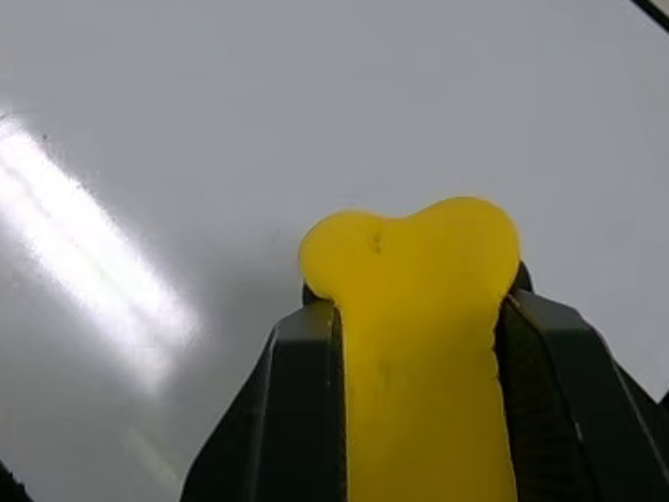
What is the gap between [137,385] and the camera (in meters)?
0.110

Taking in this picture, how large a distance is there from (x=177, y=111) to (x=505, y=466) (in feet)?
0.275

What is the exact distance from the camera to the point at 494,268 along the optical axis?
97mm

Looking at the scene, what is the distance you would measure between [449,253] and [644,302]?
0.051m

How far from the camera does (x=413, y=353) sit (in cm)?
9.3

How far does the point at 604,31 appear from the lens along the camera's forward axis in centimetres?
15.2

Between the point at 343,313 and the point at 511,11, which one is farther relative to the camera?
the point at 511,11

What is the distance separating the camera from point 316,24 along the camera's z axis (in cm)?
14.3

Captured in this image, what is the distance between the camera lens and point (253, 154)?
0.129 m

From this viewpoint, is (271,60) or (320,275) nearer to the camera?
(320,275)

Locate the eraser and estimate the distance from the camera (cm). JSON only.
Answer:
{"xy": [419, 351], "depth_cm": 9.3}

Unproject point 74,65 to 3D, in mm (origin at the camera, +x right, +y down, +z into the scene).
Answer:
(-47, -34, 130)

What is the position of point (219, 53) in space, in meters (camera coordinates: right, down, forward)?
(-0.022, -0.038, 0.136)

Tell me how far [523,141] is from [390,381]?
0.219 feet

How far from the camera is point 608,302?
126 millimetres

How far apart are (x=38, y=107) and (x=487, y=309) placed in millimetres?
85

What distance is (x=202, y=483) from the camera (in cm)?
6.7

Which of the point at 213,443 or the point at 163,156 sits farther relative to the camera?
the point at 163,156
